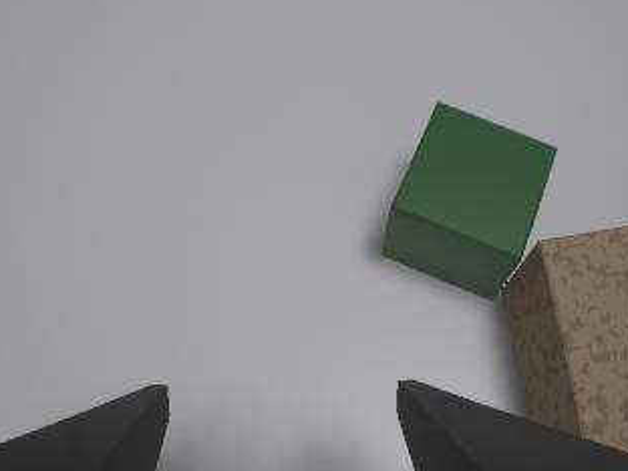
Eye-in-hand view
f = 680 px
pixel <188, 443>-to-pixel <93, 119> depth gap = 4.6 centimeters
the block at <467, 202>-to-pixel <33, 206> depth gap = 4.9 centimeters
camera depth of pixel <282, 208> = 24.2 centimeters
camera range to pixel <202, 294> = 23.1 centimeters
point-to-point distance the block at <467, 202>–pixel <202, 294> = 9.5 centimeters
